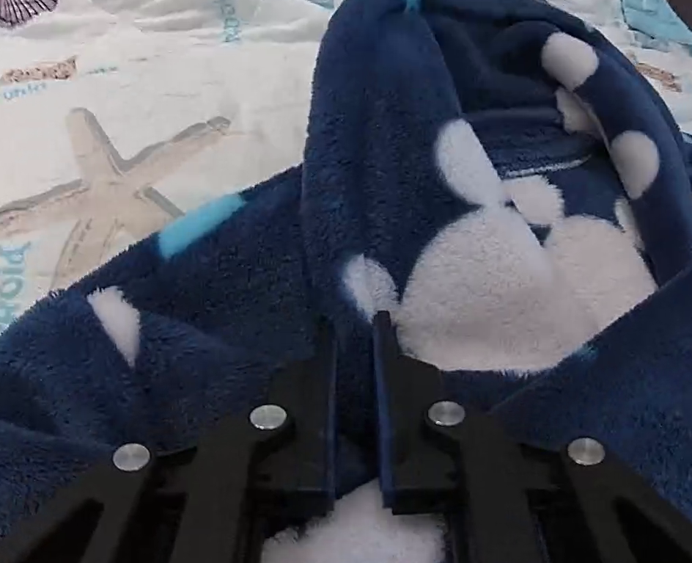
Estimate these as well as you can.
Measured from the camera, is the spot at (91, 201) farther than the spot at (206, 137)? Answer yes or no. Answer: no
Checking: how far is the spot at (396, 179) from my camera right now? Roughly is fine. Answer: about 12 centimetres
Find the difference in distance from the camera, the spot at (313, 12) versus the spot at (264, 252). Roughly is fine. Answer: about 18 centimetres
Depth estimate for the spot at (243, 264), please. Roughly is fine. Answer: about 12 centimetres
